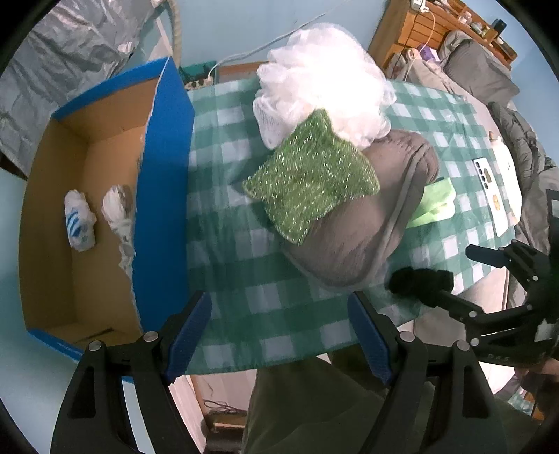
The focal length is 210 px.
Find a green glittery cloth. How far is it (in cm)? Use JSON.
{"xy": [315, 170], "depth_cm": 16.5}
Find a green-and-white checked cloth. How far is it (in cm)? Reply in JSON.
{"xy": [270, 316], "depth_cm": 22.0}
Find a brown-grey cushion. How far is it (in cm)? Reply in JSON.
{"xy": [344, 249], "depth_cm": 16.8}
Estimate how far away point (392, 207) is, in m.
0.178
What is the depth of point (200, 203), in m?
0.235
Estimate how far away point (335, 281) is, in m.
0.161
